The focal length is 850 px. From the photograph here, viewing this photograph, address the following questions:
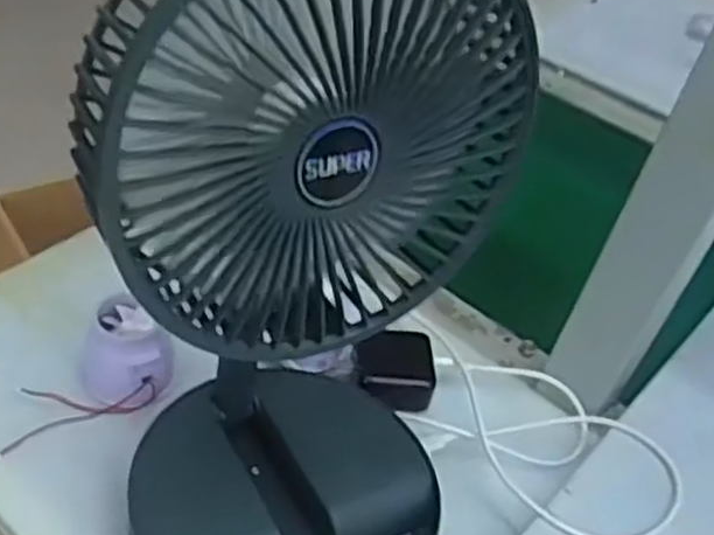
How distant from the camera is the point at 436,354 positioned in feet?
1.76

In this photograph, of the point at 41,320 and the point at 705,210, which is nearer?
the point at 705,210

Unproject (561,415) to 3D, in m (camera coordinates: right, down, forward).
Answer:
(0.121, 0.090, 0.528)

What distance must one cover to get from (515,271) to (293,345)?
0.51 meters

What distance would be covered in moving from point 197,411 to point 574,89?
1.804 ft

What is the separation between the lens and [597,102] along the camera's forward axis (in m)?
0.84

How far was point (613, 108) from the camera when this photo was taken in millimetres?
823

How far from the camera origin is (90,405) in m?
0.48

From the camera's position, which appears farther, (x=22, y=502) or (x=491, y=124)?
(x=22, y=502)

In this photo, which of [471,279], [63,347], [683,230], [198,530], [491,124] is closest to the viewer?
[491,124]

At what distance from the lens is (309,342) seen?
339 millimetres

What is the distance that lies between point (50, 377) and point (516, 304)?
0.46m

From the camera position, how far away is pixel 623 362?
0.51 metres

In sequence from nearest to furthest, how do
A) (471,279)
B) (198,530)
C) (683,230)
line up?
(198,530) < (683,230) < (471,279)

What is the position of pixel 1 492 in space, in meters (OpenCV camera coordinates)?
(-0.190, 0.120, 0.430)

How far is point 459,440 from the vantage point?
485mm

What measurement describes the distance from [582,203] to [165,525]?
0.47 metres

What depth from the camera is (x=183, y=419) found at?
0.46 m

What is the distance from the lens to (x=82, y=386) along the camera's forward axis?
483mm

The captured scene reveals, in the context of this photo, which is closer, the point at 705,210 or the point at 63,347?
the point at 705,210

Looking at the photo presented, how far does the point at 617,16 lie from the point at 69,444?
0.76 meters

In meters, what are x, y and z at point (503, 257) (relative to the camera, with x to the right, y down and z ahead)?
(0.134, -0.007, 0.827)
